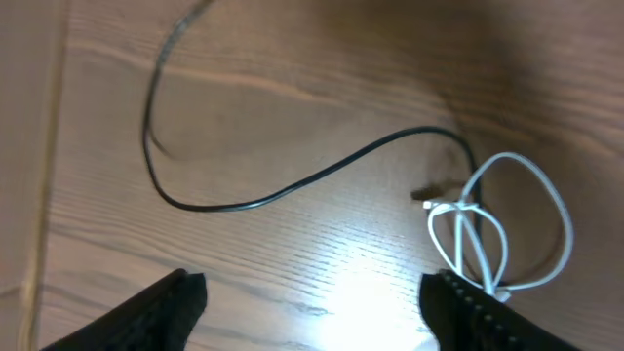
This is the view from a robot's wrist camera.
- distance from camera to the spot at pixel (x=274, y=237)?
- I'd estimate 0.31 meters.
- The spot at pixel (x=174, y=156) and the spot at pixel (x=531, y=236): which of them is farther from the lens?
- The spot at pixel (x=174, y=156), by depth.
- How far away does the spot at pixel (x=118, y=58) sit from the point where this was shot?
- The camera is 0.32 meters from the spot at pixel (x=118, y=58).
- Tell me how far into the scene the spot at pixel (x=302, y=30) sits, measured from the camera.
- Roughly 0.28 meters from the viewpoint.
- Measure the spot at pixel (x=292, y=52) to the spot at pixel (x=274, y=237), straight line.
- I get 0.17 meters.
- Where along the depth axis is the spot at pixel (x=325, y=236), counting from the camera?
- 0.30 meters.
